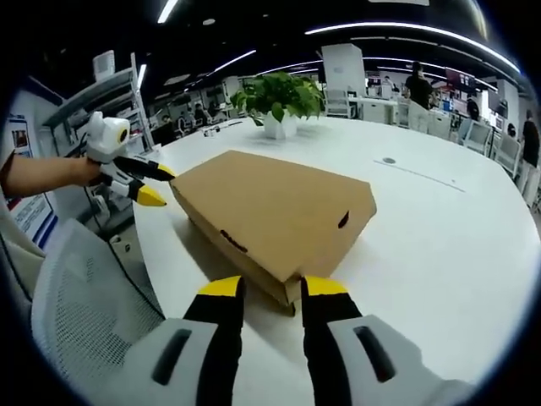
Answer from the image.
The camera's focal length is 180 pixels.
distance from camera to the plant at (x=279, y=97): 59cm
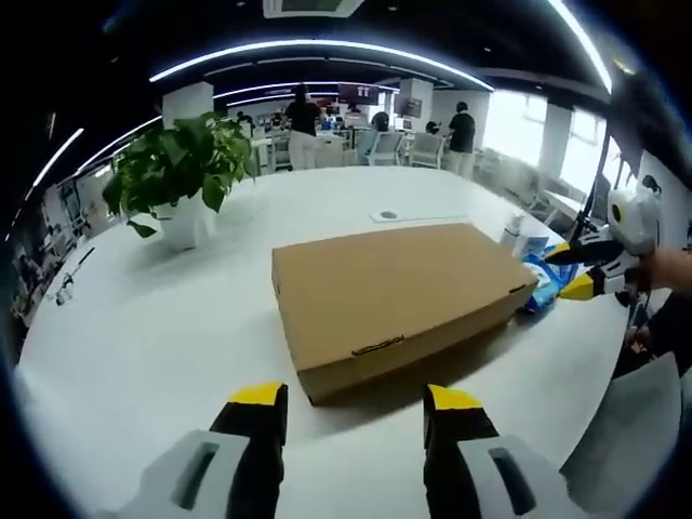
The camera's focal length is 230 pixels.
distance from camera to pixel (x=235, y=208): 58cm
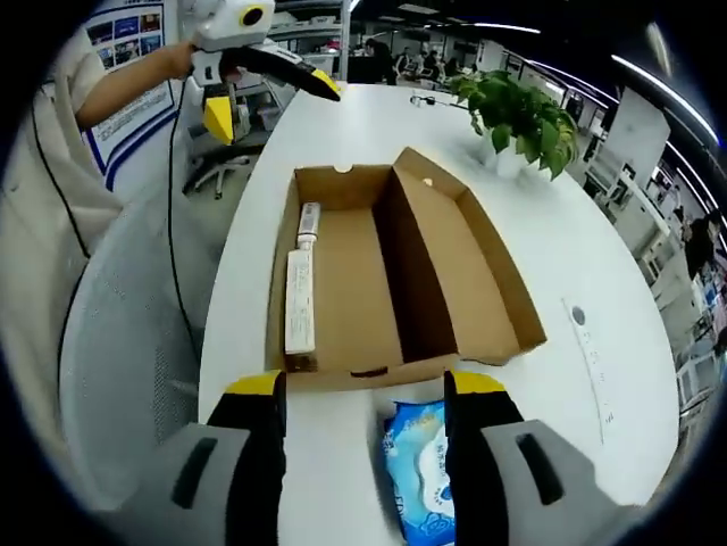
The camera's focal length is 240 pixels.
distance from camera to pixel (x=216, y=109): 12cm
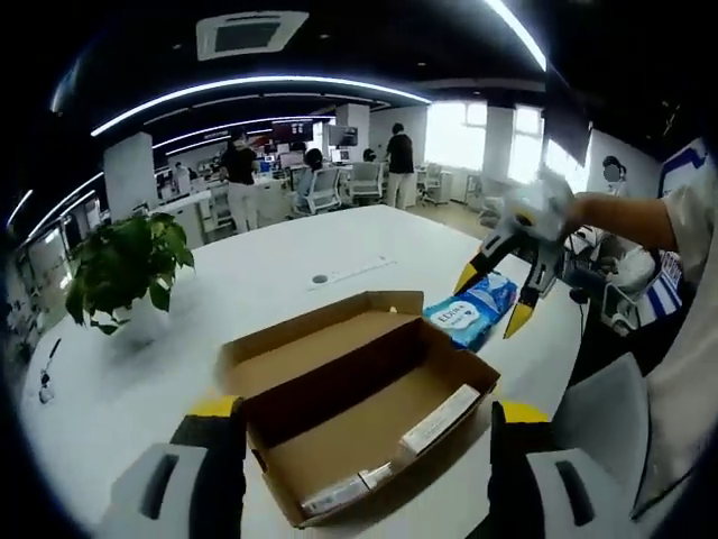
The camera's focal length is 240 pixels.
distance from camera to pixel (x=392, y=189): 340cm
